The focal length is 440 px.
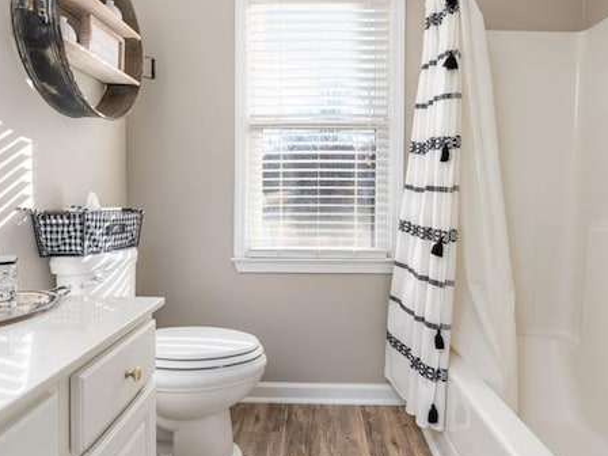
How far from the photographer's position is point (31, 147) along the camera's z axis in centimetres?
148

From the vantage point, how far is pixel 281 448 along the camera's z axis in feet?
6.08

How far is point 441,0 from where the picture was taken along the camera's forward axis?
176cm

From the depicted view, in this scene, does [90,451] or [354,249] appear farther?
[354,249]

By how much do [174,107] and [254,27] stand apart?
0.56 meters

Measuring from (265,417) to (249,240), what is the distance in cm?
84

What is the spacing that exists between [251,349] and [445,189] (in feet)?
3.08

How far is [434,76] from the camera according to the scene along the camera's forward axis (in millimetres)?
1767

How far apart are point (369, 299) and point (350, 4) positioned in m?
1.45

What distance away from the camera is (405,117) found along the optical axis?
2.12 m

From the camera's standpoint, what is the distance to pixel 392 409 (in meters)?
2.17

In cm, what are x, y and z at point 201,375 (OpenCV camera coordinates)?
(-35, 50, 150)

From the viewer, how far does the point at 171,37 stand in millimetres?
2135

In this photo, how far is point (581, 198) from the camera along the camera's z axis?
6.69ft

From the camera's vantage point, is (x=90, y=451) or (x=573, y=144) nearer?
(x=90, y=451)

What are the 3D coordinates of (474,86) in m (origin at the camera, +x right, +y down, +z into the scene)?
(0.68, -0.56, 1.70)

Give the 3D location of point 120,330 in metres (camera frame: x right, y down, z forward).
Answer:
(-0.38, 0.21, 0.92)

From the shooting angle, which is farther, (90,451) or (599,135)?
(599,135)

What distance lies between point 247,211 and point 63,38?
3.54 feet

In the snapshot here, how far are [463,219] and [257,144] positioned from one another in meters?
1.04

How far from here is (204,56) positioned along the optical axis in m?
2.14
